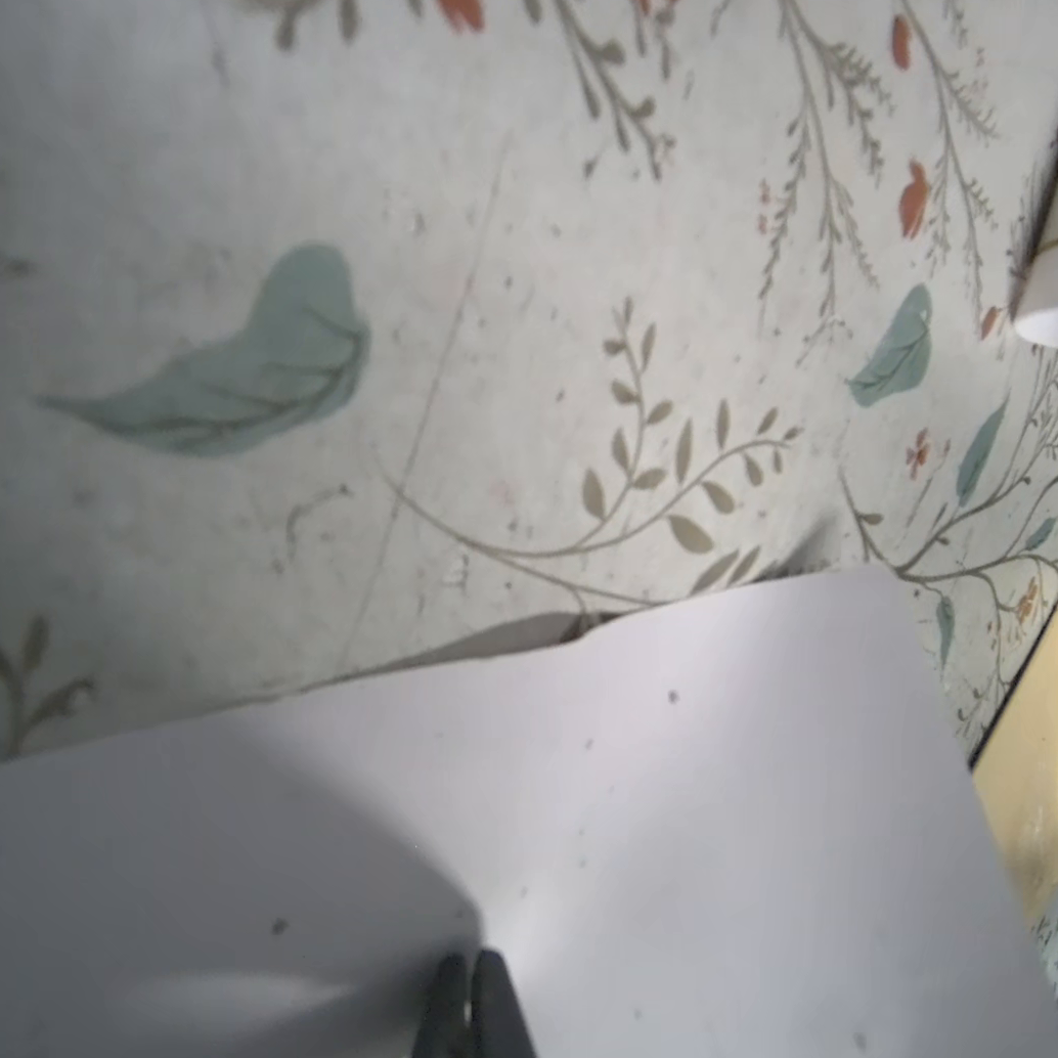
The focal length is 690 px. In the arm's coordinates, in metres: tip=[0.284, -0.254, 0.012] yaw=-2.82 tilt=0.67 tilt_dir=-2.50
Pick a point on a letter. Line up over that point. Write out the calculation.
Letter: pixel (652, 835)
Where the gripper would land: (450, 988)
Error right in the image ≈ 0.039 m
Error up in the image ≈ 0.009 m
Image right, in the arm's axes = (cos(yaw), sin(yaw)) = (cos(-2.82), sin(-2.82)) = (-0.949, -0.316)
Image up, in the arm's axes = (-sin(yaw), cos(yaw)) = (0.316, -0.949)
Move = error right × image right + error up × image up = 0.039 × (-0.949, -0.316) + 0.009 × (0.316, -0.949) = (-0.034, -0.021) m
Target = tip + move = (0.284, -0.254) + (-0.034, -0.021) = (0.250, -0.275) m
Distance to move = √((-0.034)² + (-0.021)²) = 0.040 m
Lined up before moving (within 0.02 m)? 0.040 ≥ 0.02, so no
